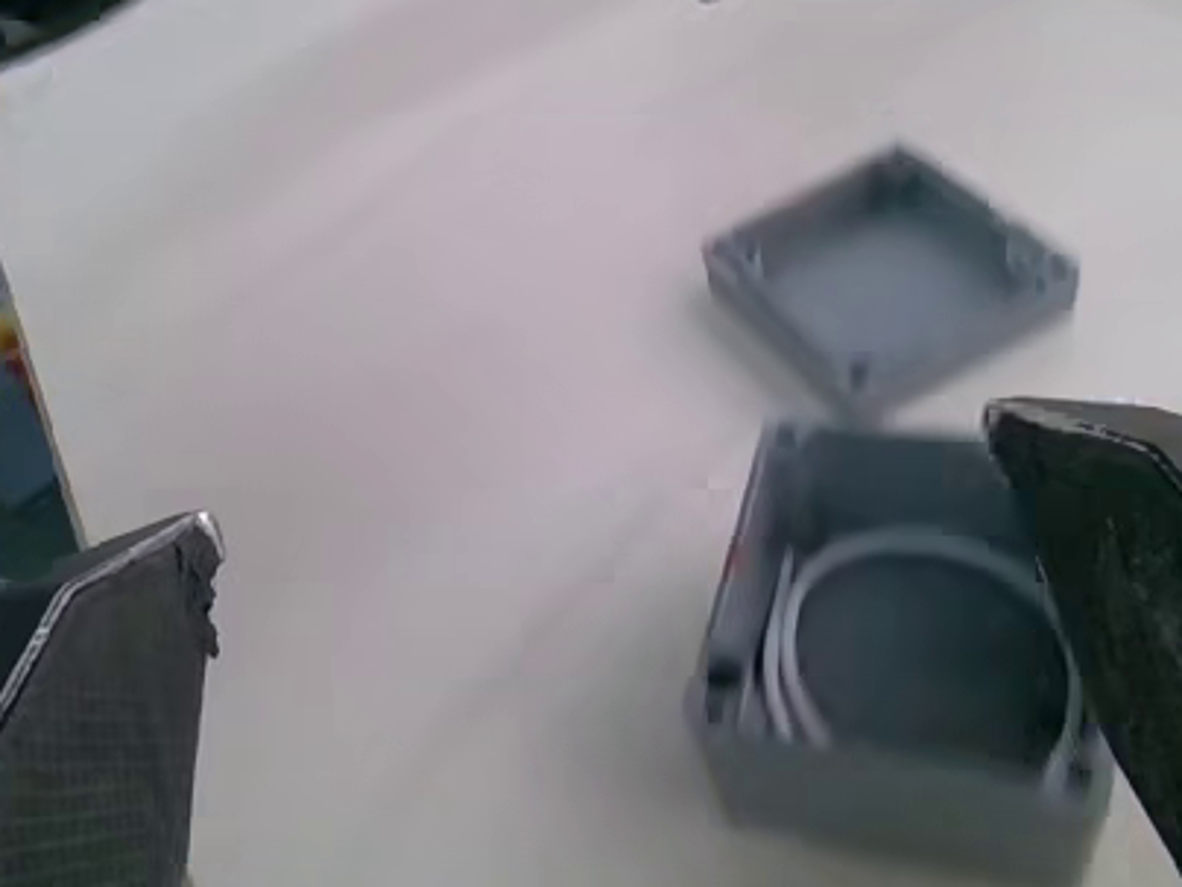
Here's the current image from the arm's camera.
[request] Please work out how wide the shallow square grey plastic lid near column 887, row 279 is. Answer in cm. No need to be exact. Reply in plain English.
[reply] About 8 cm.
[request] Measure the shallow square grey plastic lid near column 887, row 279 to the grey box near column 940, row 677, straight line. Answer in cm. No need to be exact. Reply in plain English.
[reply] Best guess: 13 cm.
[request] Is the grey box near column 940, row 677 or is the shallow square grey plastic lid near column 887, row 279 the farther one from the camera? Reply in plain English.
[reply] The shallow square grey plastic lid, I'd say.
